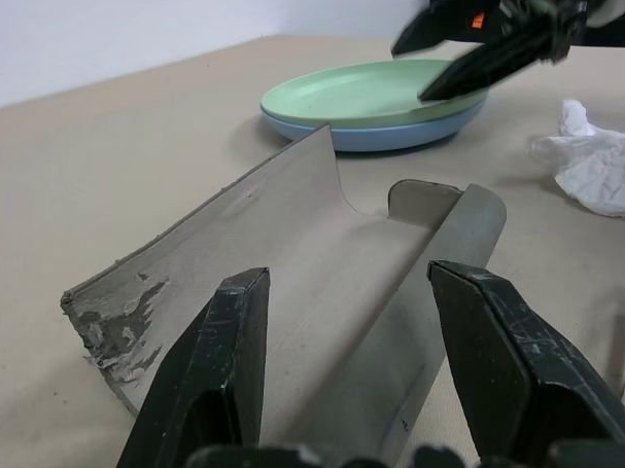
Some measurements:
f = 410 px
Straight-line distance, point x=344, y=429 to point x=23, y=436 in millimeters? Leave out the unit. 110
How much farther than point x=616, y=281 is point x=479, y=172 from the camera in millimeters? Leave out the unit. 84
So how far away from us is point x=488, y=56 in this picture in millimeters? Leave out the unit. 239
Looking at this photo, what's the depth of point x=590, y=284 in millimeters? Leave out the unit. 170
What distance separates point x=175, y=381 from the camera in millimeters? Leave out the unit. 63
